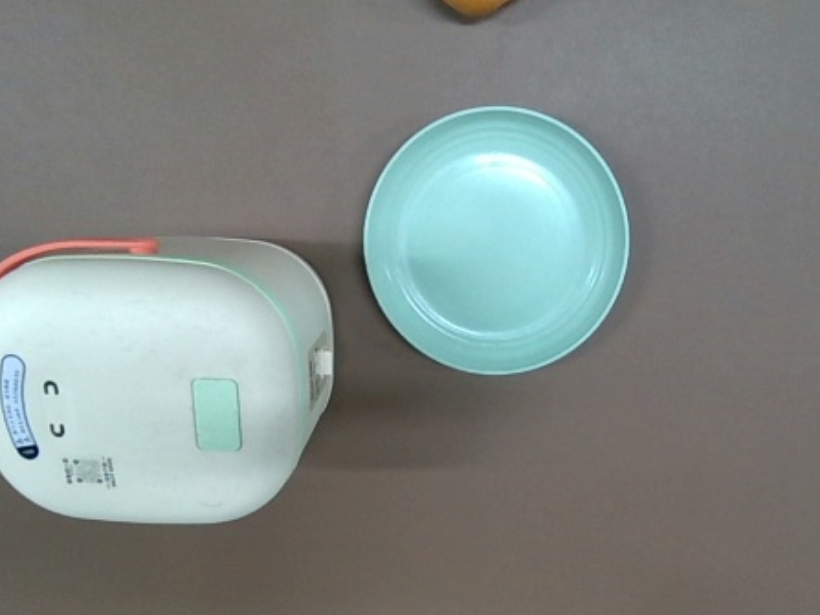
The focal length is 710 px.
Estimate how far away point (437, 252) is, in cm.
54.9
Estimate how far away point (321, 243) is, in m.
0.553
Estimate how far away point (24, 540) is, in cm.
63.6
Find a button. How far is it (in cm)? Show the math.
Location: (213, 395)
Edge pixels: (214, 379), (219, 451)
Size in the image = sqrt((219 - 214)**2 + (451 - 379)**2) = 72 px
True size ~ 4.3 cm
Depth = focal length * true size / size in the image = 710 * 4.3 / 72 = 42.4 cm
